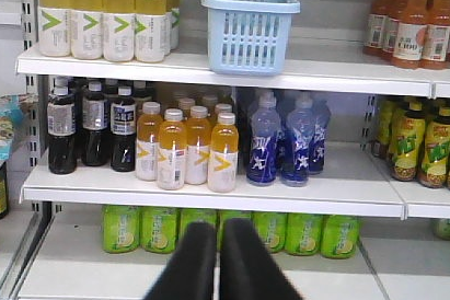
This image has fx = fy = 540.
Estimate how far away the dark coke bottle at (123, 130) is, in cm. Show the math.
Physical size: about 20.8 cm
Endpoints: (123, 87), (123, 171)
Size in pixels = 171 - 87 = 84 px
Distance = focal length * physical size / size in pixels = 540 * 20.8 / 84 = 133.7 cm
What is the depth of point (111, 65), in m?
1.135
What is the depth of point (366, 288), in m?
1.305
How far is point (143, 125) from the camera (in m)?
1.258
